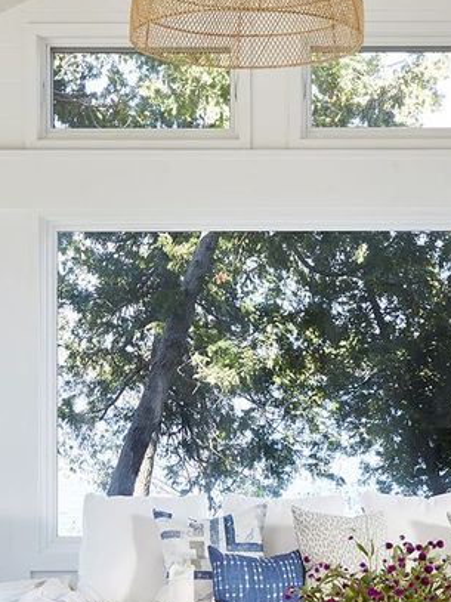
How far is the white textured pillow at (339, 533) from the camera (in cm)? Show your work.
Edge pixels: (294, 532), (386, 541)
Physical size ≈ 39.4 cm
Apparent size = sqrt((386 - 294)^2 + (541 - 532)^2) = 92 px
Focal length ≈ 1310 px
Distance from the camera = focal length * physical size / apparent size = 1310 * 39.4 / 92 = 561.0 cm
